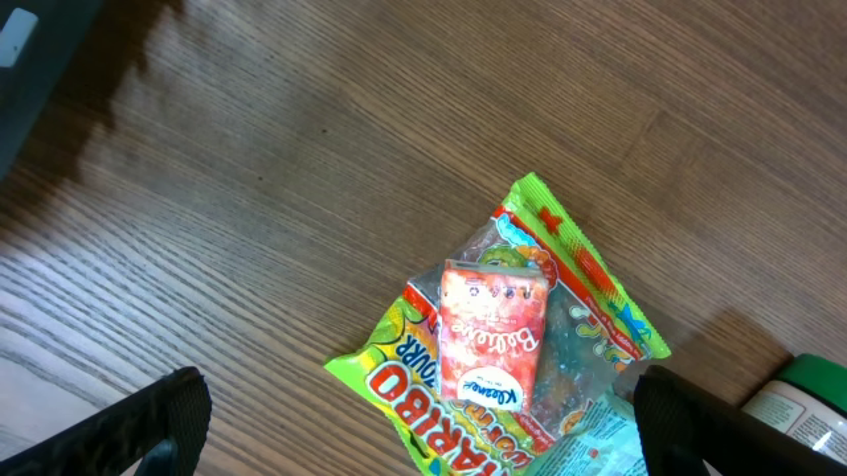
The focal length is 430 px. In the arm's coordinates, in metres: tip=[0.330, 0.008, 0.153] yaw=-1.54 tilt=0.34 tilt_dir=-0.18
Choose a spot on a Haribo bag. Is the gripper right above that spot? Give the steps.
Haribo bag: pixel (466, 438)
Going straight down, the gripper lands at: (403, 259)
Error right in the image: about 0.037 m
Error up in the image: about -0.103 m
Image right, in the arm's axes = (cos(yaw), sin(yaw)) = (cos(-1.54), sin(-1.54)) = (0.031, -1.000)
Image up, in the arm's axes = (-sin(yaw), cos(yaw)) = (1.000, 0.031)
Move = error right * image right + error up * image up = 0.037 * (0.031, -1.000) + (-0.103) * (1.000, 0.031) = (-0.102, -0.040) m
Goal = tip + move = (0.330, 0.008) + (-0.102, -0.040) = (0.228, -0.032) m
Distance to move = sqrt((-0.102)^2 + (-0.040)^2) = 0.110 m
Lined up (within 0.02 m)? 0.110 >= 0.02, so no
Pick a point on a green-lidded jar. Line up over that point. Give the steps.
Green-lidded jar: pixel (798, 403)
Going straight down, the gripper lands at: (403, 259)
Error right in the image: about 0.232 m
Error up in the image: about -0.081 m
Image right, in the arm's axes = (cos(yaw), sin(yaw)) = (cos(-1.54), sin(-1.54)) = (0.031, -1.000)
Image up, in the arm's axes = (-sin(yaw), cos(yaw)) = (1.000, 0.031)
Move = error right * image right + error up * image up = 0.232 * (0.031, -1.000) + (-0.081) * (1.000, 0.031) = (-0.074, -0.235) m
Goal = tip + move = (0.330, 0.008) + (-0.074, -0.235) = (0.256, -0.227) m
Distance to move = sqrt((-0.074)^2 + (-0.235)^2) = 0.246 m
Already lined up (within 0.02 m)? 0.246 >= 0.02, so no
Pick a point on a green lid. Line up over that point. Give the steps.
Green lid: pixel (813, 374)
Going straight down, the gripper lands at: (403, 259)
Error right in the image: about 0.247 m
Error up in the image: about -0.067 m
Image right, in the arm's axes = (cos(yaw), sin(yaw)) = (cos(-1.54), sin(-1.54)) = (0.031, -1.000)
Image up, in the arm's axes = (-sin(yaw), cos(yaw)) = (1.000, 0.031)
Move = error right * image right + error up * image up = 0.247 * (0.031, -1.000) + (-0.067) * (1.000, 0.031) = (-0.059, -0.249) m
Goal = tip + move = (0.330, 0.008) + (-0.059, -0.249) = (0.271, -0.241) m
Distance to move = sqrt((-0.059)^2 + (-0.249)^2) = 0.256 m
Already lined up (within 0.02 m)? 0.256 >= 0.02, so no
